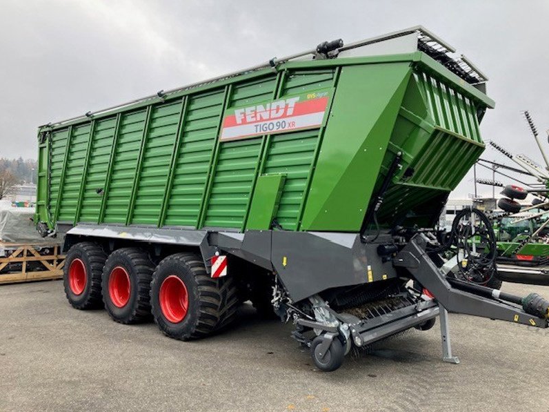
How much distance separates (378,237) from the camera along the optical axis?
461cm

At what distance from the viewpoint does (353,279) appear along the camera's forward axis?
4132mm

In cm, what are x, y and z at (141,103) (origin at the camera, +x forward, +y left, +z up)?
(660, 210, 161)

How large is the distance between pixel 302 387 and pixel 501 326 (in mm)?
4098

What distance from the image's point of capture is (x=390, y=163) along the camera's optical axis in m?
4.33

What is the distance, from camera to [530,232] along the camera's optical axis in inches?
483

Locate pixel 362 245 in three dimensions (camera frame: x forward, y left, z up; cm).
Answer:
(433, -91, -41)

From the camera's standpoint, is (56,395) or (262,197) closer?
(56,395)

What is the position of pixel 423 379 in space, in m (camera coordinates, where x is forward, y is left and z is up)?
(4.23, -1.51, -1.75)

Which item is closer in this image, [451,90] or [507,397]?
[507,397]

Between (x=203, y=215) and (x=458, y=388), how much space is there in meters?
3.48

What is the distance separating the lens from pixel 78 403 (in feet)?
11.8

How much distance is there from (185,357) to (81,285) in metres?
3.65

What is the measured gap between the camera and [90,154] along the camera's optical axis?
299 inches

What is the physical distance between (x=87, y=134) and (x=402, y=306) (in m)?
6.20

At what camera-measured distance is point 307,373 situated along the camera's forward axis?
434 centimetres

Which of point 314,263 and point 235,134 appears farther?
point 235,134

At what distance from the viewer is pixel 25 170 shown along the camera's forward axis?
195 feet

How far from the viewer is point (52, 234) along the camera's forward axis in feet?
28.2

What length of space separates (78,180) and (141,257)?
2.62 metres

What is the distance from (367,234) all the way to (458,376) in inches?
67.4

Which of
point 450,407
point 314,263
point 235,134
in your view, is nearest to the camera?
point 450,407

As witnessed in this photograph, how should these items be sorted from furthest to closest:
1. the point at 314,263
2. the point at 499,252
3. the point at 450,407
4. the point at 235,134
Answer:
the point at 499,252 → the point at 235,134 → the point at 314,263 → the point at 450,407
